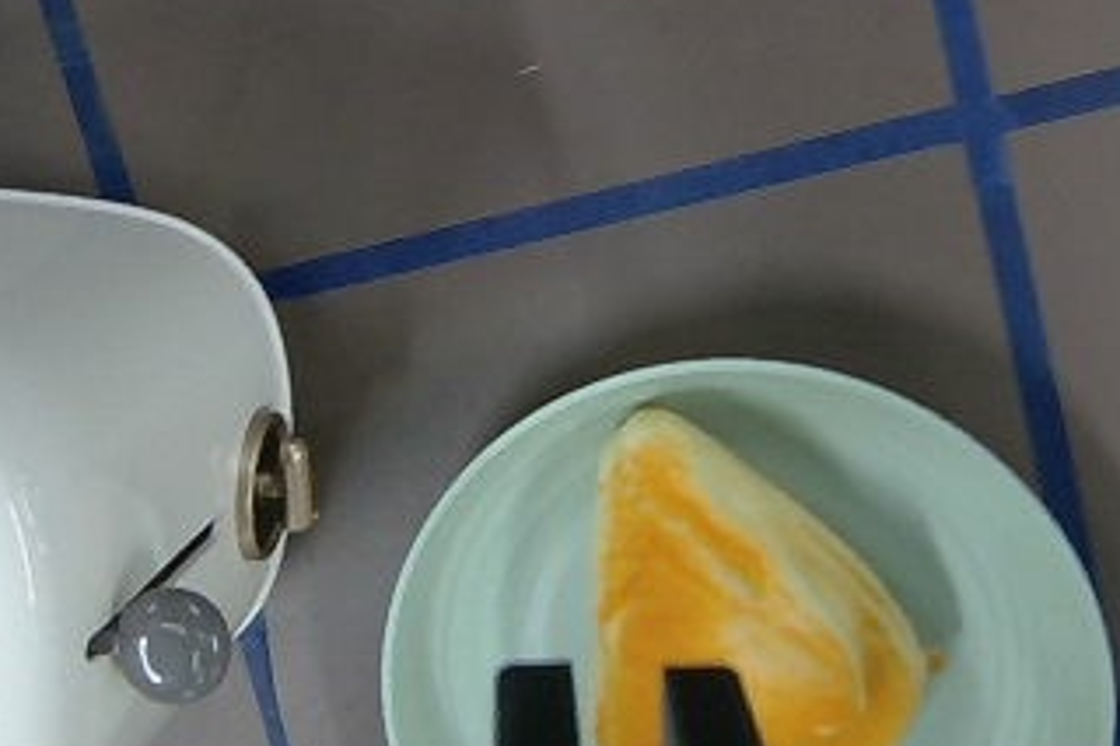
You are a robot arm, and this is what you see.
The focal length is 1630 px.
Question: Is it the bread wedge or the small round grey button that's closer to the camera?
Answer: The small round grey button.

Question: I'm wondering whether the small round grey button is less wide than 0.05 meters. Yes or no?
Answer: Yes.

